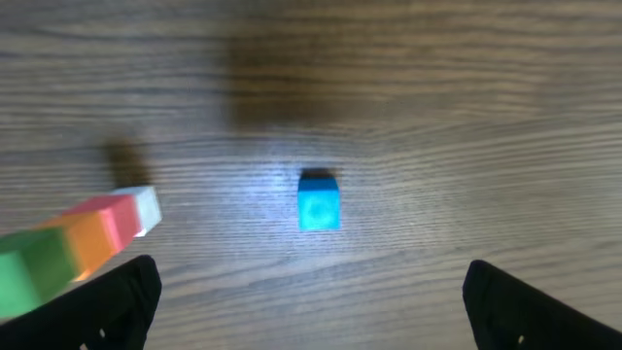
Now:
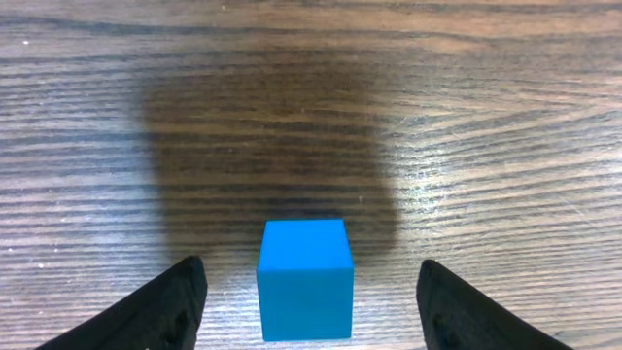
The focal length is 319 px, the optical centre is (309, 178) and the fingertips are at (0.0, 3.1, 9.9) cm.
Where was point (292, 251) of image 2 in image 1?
[313, 186]
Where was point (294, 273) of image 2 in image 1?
[314, 193]
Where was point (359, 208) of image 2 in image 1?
[344, 172]
